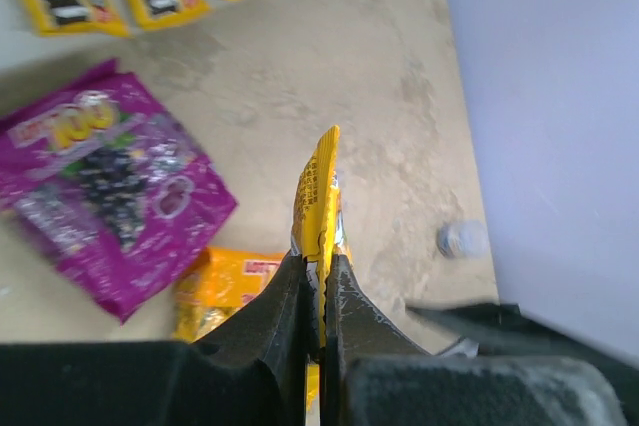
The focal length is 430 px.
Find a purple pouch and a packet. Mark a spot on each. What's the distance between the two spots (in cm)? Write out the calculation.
Purple pouch: at (87, 164), depth ≈ 31.5 cm
Packet: at (69, 7), depth ≈ 28.1 cm
Difference across the image ≈ 10.2 cm
Depth difference = 31.5 - 28.1 = 3.4 cm
Straight-line distance = sqrt(difference across the image^2 + depth difference^2) = sqrt(10.2^2 + 3.4^2) = 10.8 cm
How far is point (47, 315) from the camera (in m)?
0.326
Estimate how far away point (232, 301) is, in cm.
36.0
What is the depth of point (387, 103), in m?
0.635
